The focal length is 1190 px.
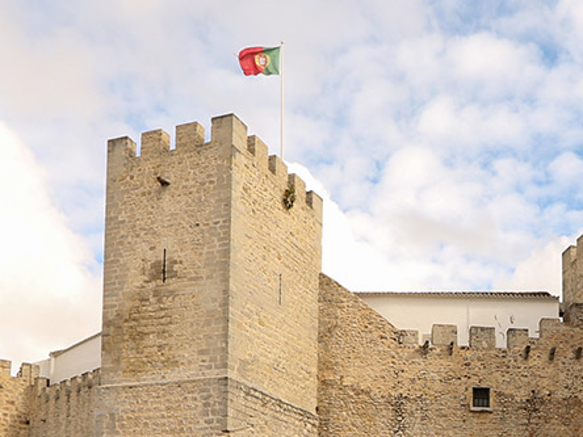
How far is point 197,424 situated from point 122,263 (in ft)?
12.7

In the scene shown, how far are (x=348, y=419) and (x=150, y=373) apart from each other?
514cm

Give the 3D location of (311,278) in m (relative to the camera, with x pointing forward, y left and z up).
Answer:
(26.37, -0.45, -1.33)

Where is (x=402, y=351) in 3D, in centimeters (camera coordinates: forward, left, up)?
(2649, -247, -296)

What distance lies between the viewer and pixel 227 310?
22.4 metres

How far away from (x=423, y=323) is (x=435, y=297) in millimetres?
831

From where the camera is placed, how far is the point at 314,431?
2555 centimetres

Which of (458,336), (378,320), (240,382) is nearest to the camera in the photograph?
(240,382)

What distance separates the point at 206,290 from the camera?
2277cm

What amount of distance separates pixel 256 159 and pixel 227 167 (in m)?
1.19

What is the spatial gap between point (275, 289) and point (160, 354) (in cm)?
284

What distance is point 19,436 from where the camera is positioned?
105 feet

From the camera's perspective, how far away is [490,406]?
85.5ft

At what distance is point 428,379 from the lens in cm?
2628

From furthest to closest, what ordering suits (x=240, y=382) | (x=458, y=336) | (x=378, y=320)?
(x=458, y=336) > (x=378, y=320) > (x=240, y=382)

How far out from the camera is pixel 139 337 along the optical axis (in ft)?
76.4

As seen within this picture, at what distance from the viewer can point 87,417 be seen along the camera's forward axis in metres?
29.8

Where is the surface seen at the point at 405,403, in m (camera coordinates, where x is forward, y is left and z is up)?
(26.11, -2.49, -4.08)

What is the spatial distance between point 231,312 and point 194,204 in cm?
241

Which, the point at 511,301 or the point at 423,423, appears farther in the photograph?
the point at 511,301

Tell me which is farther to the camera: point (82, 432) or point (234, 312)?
point (82, 432)

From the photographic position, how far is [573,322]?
26.6 metres
